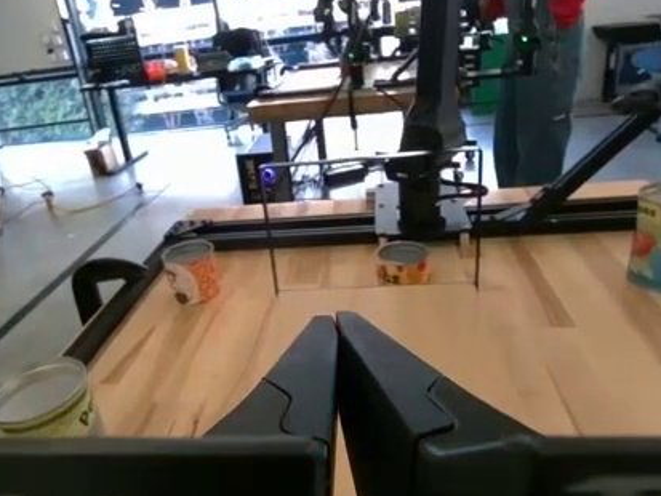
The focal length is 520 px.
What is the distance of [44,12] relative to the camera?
4251 millimetres

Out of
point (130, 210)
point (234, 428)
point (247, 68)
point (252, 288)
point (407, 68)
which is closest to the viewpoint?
point (234, 428)

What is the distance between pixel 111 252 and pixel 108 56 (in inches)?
78.72

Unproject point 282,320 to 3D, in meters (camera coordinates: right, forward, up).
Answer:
(-0.055, 0.576, -0.081)

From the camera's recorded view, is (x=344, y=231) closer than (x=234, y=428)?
No

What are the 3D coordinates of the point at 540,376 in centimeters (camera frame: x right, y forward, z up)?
(17.9, 46.4, -11.1)

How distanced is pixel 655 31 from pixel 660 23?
64 mm

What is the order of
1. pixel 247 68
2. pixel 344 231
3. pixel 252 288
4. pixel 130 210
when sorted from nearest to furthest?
1. pixel 252 288
2. pixel 344 231
3. pixel 130 210
4. pixel 247 68

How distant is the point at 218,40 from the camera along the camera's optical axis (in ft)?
13.356

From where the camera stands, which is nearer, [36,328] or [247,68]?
[36,328]

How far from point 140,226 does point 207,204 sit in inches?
19.43

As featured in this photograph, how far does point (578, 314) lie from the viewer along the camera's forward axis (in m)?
0.545

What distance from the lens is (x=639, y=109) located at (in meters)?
0.528

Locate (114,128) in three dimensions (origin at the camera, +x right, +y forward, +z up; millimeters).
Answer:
(-2011, 4630, 1107)

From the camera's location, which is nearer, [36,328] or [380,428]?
[380,428]

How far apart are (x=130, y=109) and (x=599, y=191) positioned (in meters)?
4.648

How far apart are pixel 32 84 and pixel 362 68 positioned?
3.831 metres

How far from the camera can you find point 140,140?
4.794 m

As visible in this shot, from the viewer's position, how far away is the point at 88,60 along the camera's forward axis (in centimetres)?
407.5

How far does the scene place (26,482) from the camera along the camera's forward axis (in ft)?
0.112

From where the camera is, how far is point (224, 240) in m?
0.758

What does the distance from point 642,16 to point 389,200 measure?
4643 mm

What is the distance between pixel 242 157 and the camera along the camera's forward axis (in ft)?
8.920
